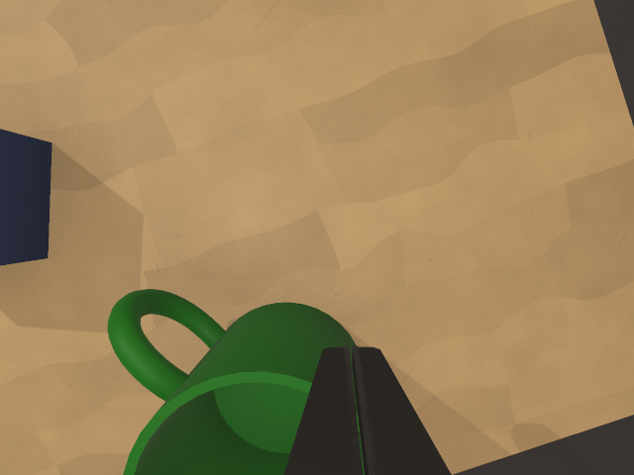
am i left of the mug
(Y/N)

N

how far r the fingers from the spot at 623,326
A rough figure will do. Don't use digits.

seventeen centimetres

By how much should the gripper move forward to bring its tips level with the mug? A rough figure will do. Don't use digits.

six centimetres

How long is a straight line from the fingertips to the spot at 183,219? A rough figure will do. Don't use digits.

thirteen centimetres

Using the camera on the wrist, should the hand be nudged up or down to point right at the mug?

down

